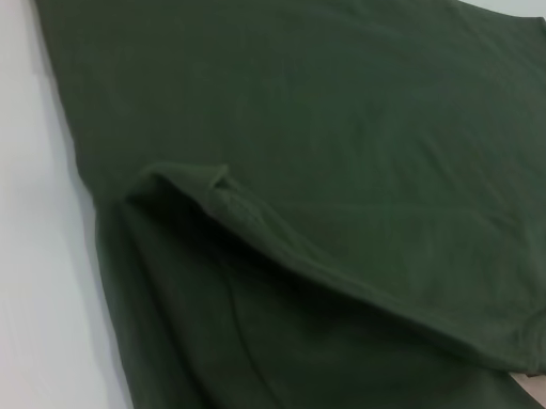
The surface at (283, 277) is at a depth of 10.9 inches.
As the crow flies, the surface at (364, 22) to the surface at (305, 109) is 5.6 inches.
In this image, the depth of the surface at (488, 170) is roughly 16.6 inches.
Looking through the camera, the surface at (361, 1) is about 19.8 inches away.
The range from the camera to the surface at (387, 162) is 14.7 inches.
Between the surface at (283, 277) and the surface at (488, 170), the distance is 8.0 inches.
